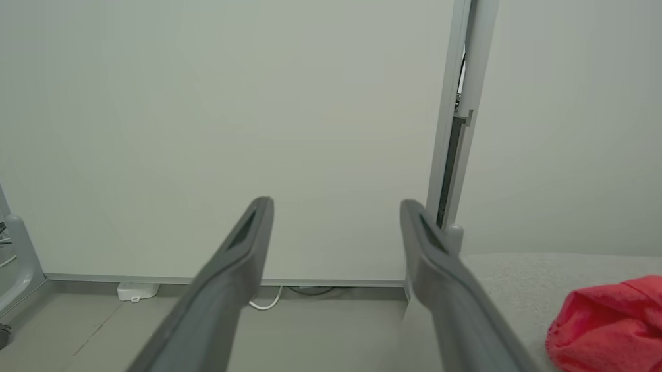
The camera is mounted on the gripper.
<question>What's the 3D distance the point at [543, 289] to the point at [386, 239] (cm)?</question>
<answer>41.3 cm</answer>
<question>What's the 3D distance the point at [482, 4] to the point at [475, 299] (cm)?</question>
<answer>64.7 cm</answer>
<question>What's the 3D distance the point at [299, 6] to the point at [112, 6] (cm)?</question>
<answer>33.6 cm</answer>
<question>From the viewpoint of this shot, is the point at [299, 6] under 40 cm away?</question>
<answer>no</answer>
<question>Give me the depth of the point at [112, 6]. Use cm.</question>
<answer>57.4 cm</answer>
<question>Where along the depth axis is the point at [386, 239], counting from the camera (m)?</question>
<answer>0.750 m</answer>
